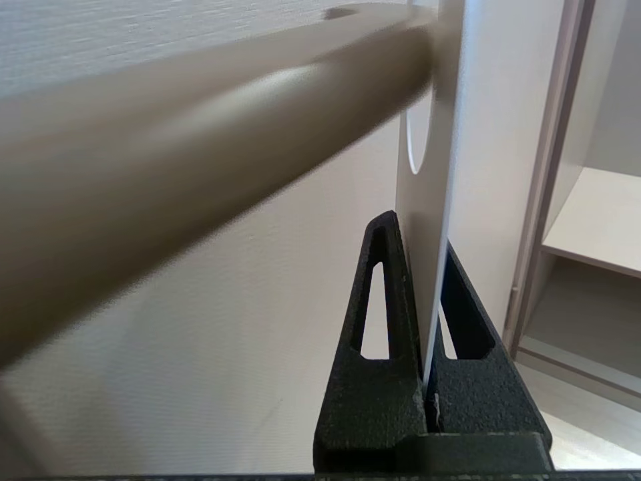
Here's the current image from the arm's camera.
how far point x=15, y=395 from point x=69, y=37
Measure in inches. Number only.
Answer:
4.4
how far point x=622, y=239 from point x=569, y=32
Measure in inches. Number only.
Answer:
19.0
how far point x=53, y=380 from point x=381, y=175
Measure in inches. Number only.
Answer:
8.7
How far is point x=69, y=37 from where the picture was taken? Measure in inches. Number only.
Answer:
5.2
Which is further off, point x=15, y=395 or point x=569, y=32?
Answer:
point x=569, y=32
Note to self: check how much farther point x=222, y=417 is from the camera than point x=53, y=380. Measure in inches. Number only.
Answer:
3.0
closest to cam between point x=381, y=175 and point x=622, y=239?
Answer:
point x=381, y=175
